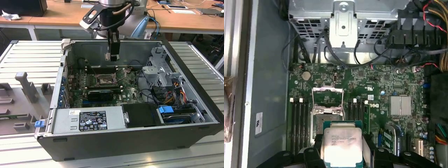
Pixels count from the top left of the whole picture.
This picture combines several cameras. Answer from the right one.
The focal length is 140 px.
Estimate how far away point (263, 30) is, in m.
0.20
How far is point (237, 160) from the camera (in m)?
0.16
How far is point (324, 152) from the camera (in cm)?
15.5
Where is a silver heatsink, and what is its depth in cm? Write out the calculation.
Location: (399, 105)
Edges: (389, 105), (411, 105)
Apparent size = 411 - 389 = 22 px
Real size ≈ 4.7 cm
Distance = focal length * real size / apparent size = 140 * 4.7 / 22 = 29.9 cm
